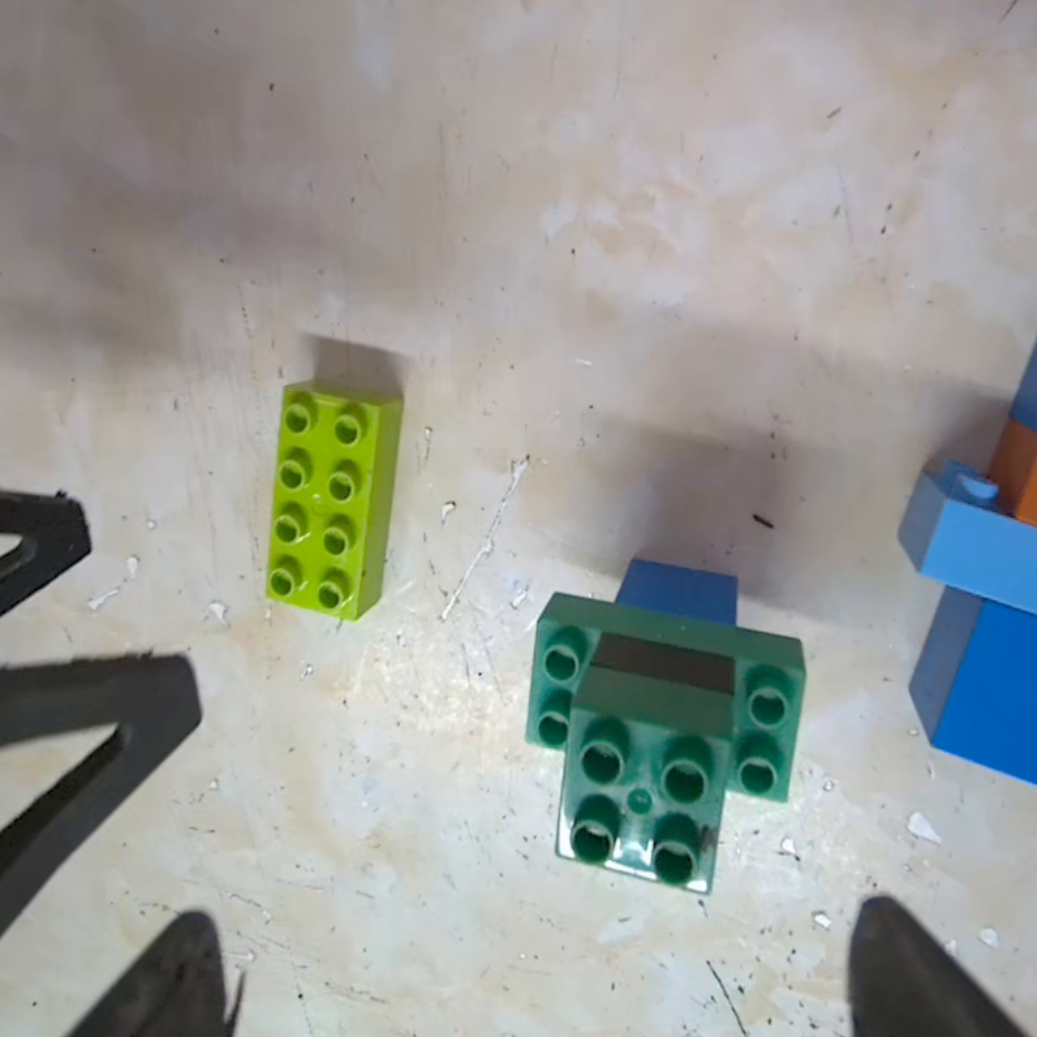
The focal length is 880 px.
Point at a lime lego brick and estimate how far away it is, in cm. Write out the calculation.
Position in the image: (339, 433)
Edges: (319, 612), (343, 393)
Size in pixels = √((343 − 319)² + (612 − 393)²) = 220 px
True size ≈ 6.2 cm
Distance = focal length × true size / size in pixels = 880 × 6.2 / 220 = 24.8 cm
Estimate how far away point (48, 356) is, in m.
0.304
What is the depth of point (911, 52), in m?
0.226
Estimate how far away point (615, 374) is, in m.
0.258
